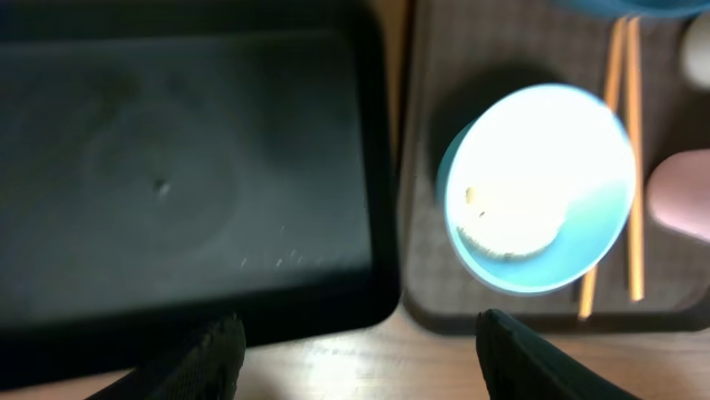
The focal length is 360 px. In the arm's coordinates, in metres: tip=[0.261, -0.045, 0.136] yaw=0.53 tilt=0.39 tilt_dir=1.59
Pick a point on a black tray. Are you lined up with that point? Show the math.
Black tray: pixel (190, 167)
Going straight down, the gripper lands at: (313, 226)
Offset right in the image ≈ -0.074 m
Offset up in the image ≈ 0.039 m
Image right, in the arm's axes = (cos(yaw), sin(yaw)) = (cos(0.53), sin(0.53)) = (0.863, 0.506)
Image up, in the arm's axes = (-sin(yaw), cos(yaw)) = (-0.506, 0.863)
Move = offset right * image right + offset up * image up = -0.074 * (0.863, 0.506) + 0.039 * (-0.506, 0.863) = (-0.084, -0.004) m
New position = tip + move = (0.261, -0.045) + (-0.084, -0.004) = (0.177, -0.049) m
Distance to move = sqrt((-0.084)^2 + (-0.004)^2) = 0.084 m
Lined up (within 0.02 m)? 0.084 >= 0.02, so no
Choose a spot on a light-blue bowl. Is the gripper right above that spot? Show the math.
Light-blue bowl: pixel (541, 190)
Going straight down, the gripper lands at: (313, 226)
Offset right in the image ≈ 0.158 m
Offset up in the image ≈ 0.024 m
Image right, in the arm's axes = (cos(yaw), sin(yaw)) = (cos(0.53), sin(0.53)) = (0.863, 0.506)
Image up, in the arm's axes = (-sin(yaw), cos(yaw)) = (-0.506, 0.863)
Move = offset right * image right + offset up * image up = 0.158 * (0.863, 0.506) + 0.024 * (-0.506, 0.863) = (0.124, 0.101) m
New position = tip + move = (0.261, -0.045) + (0.124, 0.101) = (0.385, 0.056) m
Distance to move = sqrt(0.124^2 + 0.101^2) = 0.160 m
Lined up (within 0.02 m)? 0.160 >= 0.02, so no
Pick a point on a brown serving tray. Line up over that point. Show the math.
Brown serving tray: pixel (437, 67)
Going straight down, the gripper lands at: (313, 226)
Offset right in the image ≈ 0.080 m
Offset up in the image ≈ 0.104 m
Image right, in the arm's axes = (cos(yaw), sin(yaw)) = (cos(0.53), sin(0.53)) = (0.863, 0.506)
Image up, in the arm's axes = (-sin(yaw), cos(yaw)) = (-0.506, 0.863)
Move = offset right * image right + offset up * image up = 0.080 * (0.863, 0.506) + 0.104 * (-0.506, 0.863) = (0.016, 0.130) m
New position = tip + move = (0.261, -0.045) + (0.016, 0.130) = (0.277, 0.085) m
Distance to move = sqrt(0.016^2 + 0.130^2) = 0.131 m
Lined up before moving (within 0.02 m)? 0.131 >= 0.02, so no
